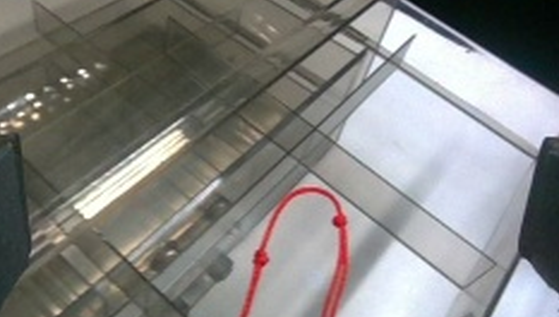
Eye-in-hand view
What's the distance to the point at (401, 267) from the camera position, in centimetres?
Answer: 24.4 cm.
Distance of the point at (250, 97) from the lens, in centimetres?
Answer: 14.4 cm.
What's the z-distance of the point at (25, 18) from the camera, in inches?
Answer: 8.6 in.
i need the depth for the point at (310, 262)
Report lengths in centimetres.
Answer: 23.5 cm.
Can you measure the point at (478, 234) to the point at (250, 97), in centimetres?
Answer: 16.9 cm.
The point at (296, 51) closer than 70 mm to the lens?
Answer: Nope.
